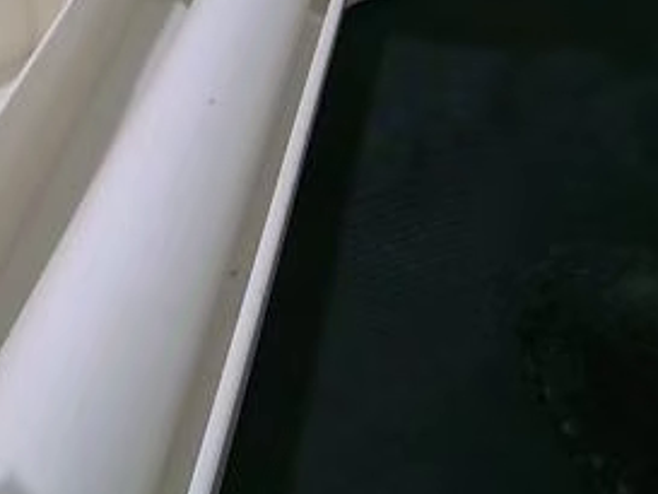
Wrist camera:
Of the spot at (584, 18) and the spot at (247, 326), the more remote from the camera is the spot at (584, 18).
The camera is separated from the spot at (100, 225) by 159 mm.
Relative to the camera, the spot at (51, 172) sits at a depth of 200 mm.
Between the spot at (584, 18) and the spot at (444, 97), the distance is 58 mm.
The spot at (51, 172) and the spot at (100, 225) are 47 mm apart.
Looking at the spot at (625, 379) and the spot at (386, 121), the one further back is the spot at (386, 121).
